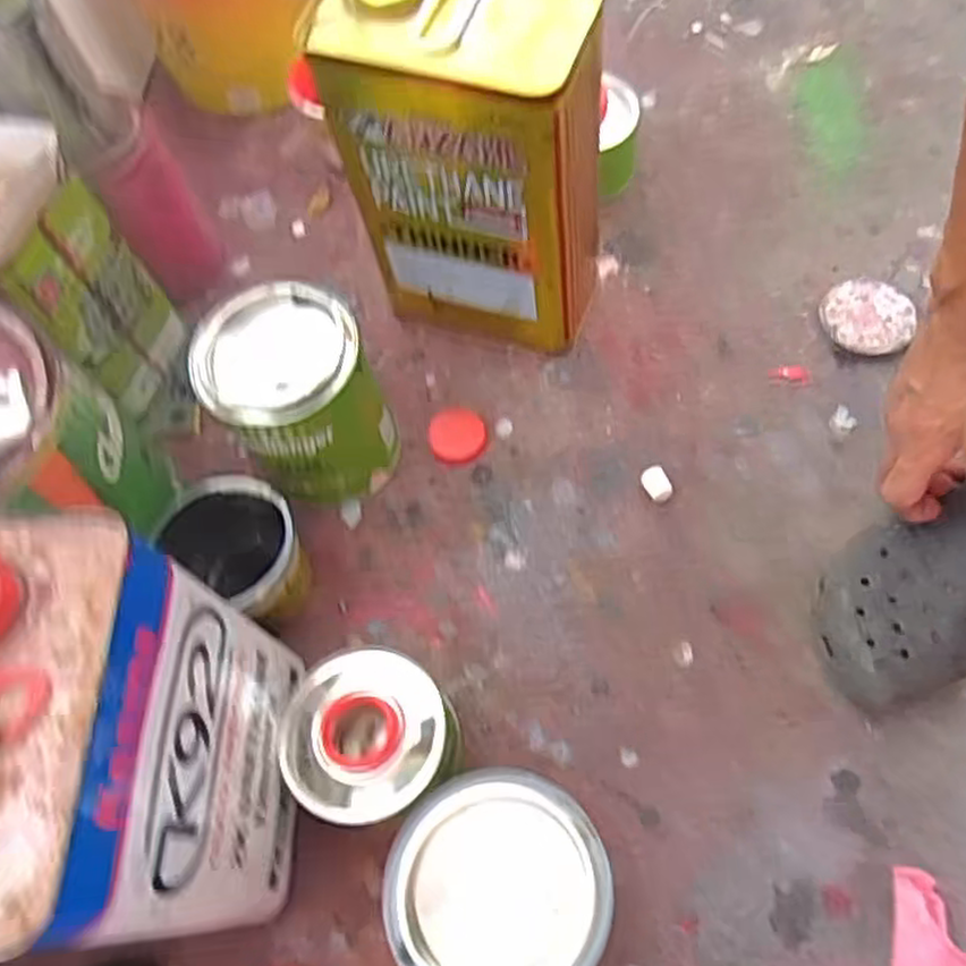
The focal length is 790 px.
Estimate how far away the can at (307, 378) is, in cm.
56.9
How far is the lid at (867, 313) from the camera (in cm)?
66.0
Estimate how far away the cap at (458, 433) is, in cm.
63.3
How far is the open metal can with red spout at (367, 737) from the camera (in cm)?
50.0
